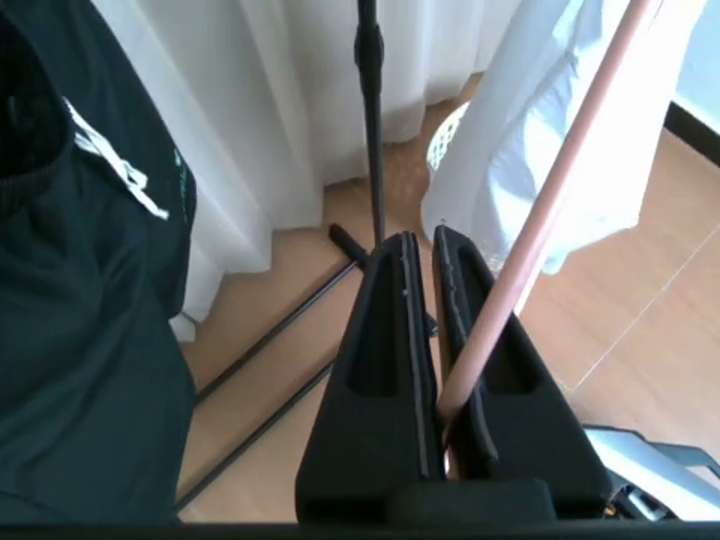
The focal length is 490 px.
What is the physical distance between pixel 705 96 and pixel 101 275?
1.545 meters

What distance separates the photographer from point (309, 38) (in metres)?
0.899

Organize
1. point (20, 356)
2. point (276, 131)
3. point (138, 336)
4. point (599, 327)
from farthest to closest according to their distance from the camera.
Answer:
point (599, 327) → point (276, 131) → point (138, 336) → point (20, 356)

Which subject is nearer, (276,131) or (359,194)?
(276,131)

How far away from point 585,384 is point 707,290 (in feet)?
1.463

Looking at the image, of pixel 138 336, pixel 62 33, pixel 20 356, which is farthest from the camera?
pixel 138 336

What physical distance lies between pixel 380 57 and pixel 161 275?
1.189 feet

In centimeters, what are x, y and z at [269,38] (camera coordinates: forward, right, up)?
(75.3, -13.7, 35.5)

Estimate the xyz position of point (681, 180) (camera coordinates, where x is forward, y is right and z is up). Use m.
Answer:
(1.405, 0.968, 0.269)

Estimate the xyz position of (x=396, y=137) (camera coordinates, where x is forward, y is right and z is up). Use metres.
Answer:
(1.420, 0.110, 0.387)

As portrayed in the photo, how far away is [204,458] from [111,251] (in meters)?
0.894

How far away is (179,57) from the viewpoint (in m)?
0.737

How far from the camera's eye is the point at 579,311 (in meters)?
1.277

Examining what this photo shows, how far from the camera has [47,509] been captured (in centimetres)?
38.5

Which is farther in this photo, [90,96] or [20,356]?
[90,96]

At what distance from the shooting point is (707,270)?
50.81 inches

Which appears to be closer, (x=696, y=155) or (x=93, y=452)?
(x=93, y=452)

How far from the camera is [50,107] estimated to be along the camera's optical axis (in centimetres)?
32.6

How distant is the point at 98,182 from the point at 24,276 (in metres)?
0.145

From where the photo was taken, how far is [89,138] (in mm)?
400

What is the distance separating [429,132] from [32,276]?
4.246ft

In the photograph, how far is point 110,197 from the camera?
1.506ft

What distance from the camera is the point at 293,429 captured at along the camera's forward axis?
1.210 meters
